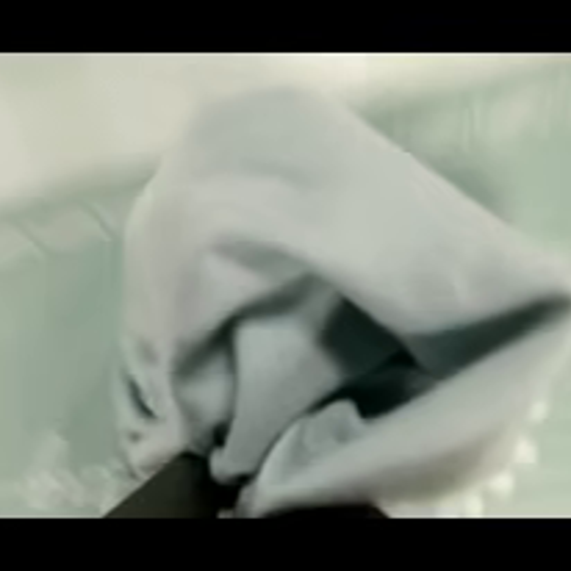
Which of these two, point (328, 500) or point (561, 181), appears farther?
point (561, 181)

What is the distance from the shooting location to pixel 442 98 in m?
0.33

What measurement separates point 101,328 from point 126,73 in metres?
0.13

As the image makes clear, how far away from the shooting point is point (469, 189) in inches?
13.31

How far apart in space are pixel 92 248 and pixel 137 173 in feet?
0.15

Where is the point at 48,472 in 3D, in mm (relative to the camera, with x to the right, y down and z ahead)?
(-136, 107, 351)

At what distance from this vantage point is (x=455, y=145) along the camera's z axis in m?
0.33

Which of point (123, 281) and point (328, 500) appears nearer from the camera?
point (328, 500)

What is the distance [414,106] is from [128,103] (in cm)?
14.2

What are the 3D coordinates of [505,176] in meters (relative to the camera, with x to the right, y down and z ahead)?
(0.112, -0.055, 0.337)

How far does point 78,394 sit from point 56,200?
0.11 m

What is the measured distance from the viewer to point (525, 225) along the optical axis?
0.34m

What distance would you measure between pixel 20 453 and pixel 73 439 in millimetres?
32

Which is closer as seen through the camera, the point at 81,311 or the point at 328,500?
the point at 328,500

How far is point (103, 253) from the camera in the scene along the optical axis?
334mm

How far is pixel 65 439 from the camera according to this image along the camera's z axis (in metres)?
0.35

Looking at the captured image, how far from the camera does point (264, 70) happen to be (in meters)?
0.32

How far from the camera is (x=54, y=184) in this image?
32.5cm

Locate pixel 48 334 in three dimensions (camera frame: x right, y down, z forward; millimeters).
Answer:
(-131, 27, 341)

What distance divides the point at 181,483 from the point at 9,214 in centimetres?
23.6

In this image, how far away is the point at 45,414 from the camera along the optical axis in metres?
0.35
